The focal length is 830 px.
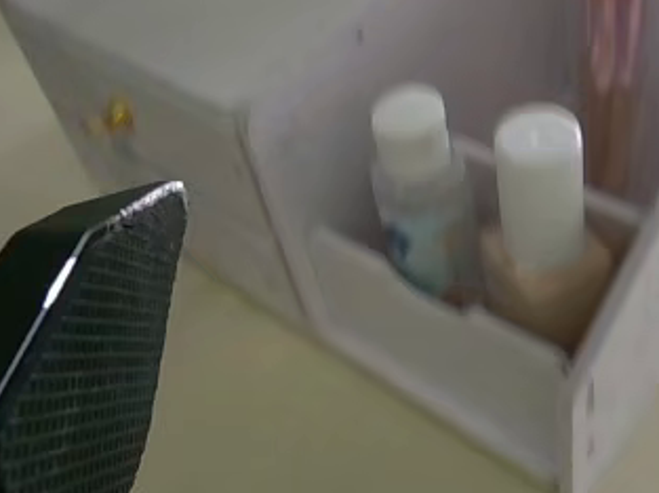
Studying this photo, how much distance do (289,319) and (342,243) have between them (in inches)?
2.56

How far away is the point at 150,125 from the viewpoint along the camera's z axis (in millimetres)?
301

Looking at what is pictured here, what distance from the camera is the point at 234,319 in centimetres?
34.7

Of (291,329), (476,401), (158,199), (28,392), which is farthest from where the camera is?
(291,329)

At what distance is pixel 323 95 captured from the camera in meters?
0.278

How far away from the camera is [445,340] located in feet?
0.862

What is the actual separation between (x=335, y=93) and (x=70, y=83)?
0.122 meters

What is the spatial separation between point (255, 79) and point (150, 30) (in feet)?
0.198

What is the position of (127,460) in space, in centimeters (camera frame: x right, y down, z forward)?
(-1.9, 2.0, 8.4)

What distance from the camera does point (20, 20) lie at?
1.114 feet

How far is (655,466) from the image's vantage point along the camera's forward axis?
0.873 feet

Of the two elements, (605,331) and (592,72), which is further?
(592,72)

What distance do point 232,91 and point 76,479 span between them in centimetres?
19.6

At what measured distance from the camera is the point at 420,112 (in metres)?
0.252

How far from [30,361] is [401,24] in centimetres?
25.1

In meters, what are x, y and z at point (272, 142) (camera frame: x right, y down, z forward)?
(-0.018, -0.035, 0.271)

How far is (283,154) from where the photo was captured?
27.6 centimetres

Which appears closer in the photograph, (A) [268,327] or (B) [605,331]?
(B) [605,331]

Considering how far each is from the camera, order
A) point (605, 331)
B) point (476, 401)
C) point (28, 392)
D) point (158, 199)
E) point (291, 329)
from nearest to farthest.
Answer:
1. point (28, 392)
2. point (158, 199)
3. point (605, 331)
4. point (476, 401)
5. point (291, 329)

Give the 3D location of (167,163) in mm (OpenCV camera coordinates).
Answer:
(-61, -32, 314)

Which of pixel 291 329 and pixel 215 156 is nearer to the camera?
pixel 215 156

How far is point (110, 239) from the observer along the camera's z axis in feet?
0.264

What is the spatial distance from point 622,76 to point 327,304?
0.139m
